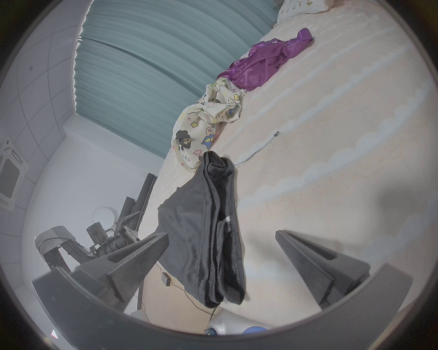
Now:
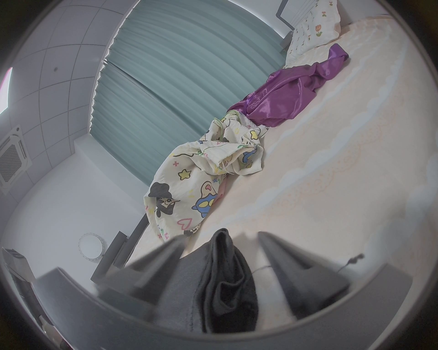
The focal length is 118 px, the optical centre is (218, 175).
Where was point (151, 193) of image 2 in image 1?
[177, 137]
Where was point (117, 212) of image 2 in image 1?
[121, 180]
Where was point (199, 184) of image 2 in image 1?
[204, 129]
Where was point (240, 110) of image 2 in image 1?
[227, 77]
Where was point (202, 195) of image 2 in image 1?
[207, 135]
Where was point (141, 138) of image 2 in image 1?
[131, 103]
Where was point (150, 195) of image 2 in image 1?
[176, 138]
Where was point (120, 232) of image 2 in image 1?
[127, 197]
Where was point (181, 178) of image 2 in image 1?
[193, 127]
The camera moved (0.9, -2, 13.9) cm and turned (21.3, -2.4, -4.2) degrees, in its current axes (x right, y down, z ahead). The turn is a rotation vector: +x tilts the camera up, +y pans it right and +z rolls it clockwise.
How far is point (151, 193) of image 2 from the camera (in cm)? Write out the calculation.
Same point in image 1: (177, 137)
Lens distortion: too large to triangulate
Depth ≈ 15.6 cm
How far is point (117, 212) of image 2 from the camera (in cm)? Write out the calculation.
Same point in image 1: (121, 180)
Lens distortion: too large to triangulate
Depth ≈ 169.3 cm
